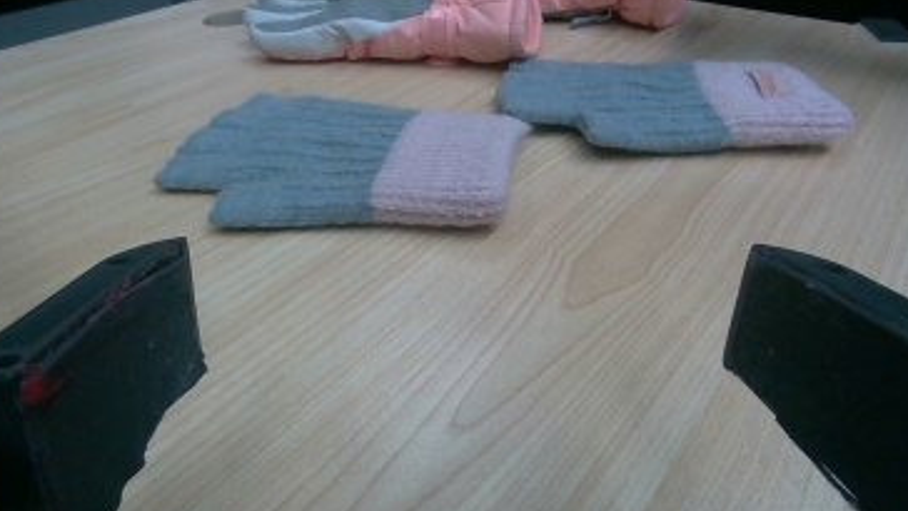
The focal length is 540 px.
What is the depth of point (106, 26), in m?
0.457
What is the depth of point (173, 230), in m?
0.221
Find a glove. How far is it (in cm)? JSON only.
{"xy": [689, 105], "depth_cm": 26.8}
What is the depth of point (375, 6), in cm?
34.5
